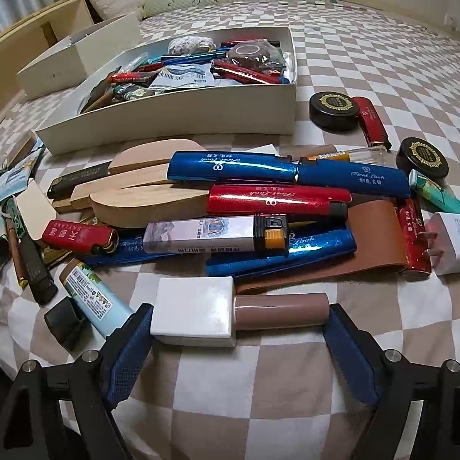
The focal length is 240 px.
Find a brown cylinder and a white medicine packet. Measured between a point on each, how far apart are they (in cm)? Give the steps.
Brown cylinder: at (302, 309), depth ≈ 10.3 cm
White medicine packet: at (184, 76), depth ≈ 19.7 cm
Difference across the image ≈ 22.0 cm
Depth difference = 19.7 − 10.3 = 9.4 cm
Total distance = √(difference across the image² + depth difference²) = √(22.0² + 9.4²) = 23.9 cm
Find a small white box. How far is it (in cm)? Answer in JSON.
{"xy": [193, 309], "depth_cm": 10.3}
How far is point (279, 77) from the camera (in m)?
0.22
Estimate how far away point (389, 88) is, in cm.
22.4
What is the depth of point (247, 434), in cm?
8.7
